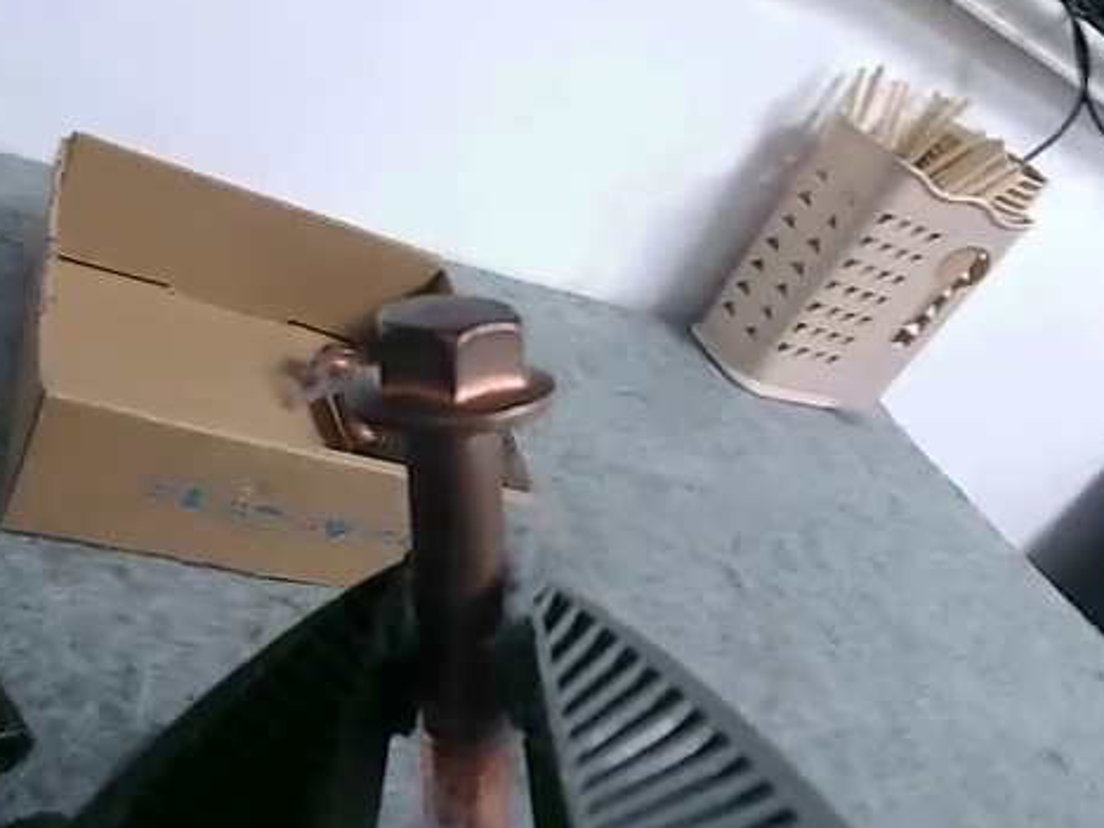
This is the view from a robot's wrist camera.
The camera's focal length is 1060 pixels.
### Tell me the width of the beige perforated holder @ <864, 258> in the real world. Answer in mm. Answer in a sentence.
The beige perforated holder @ <864, 258> is roughly 116mm across.

### Find the distance between the beige perforated holder @ <864, 258> and the camera. Answer in mm. Answer in a sentence.
The beige perforated holder @ <864, 258> appears at a camera distance of 550mm.

